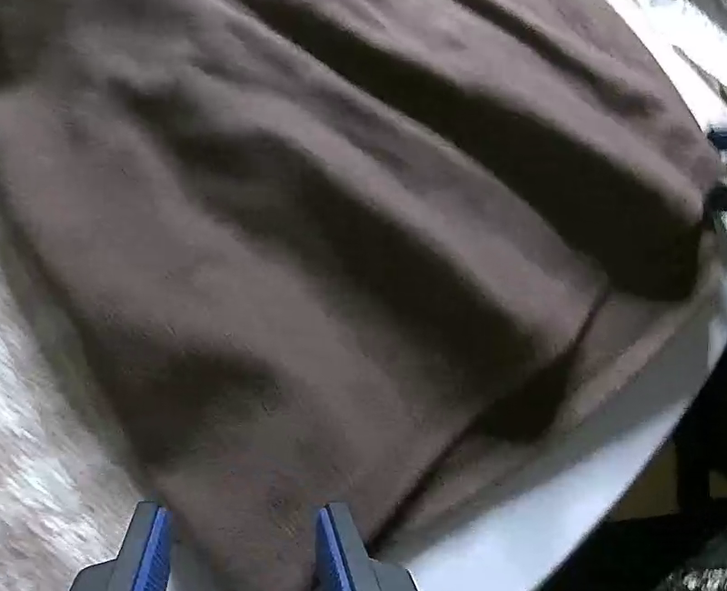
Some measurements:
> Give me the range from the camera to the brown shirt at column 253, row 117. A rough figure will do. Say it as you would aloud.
Seventeen centimetres
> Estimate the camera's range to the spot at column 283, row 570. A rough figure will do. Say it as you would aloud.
Thirteen centimetres
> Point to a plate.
Not in frame
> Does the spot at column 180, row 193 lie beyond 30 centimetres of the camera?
No
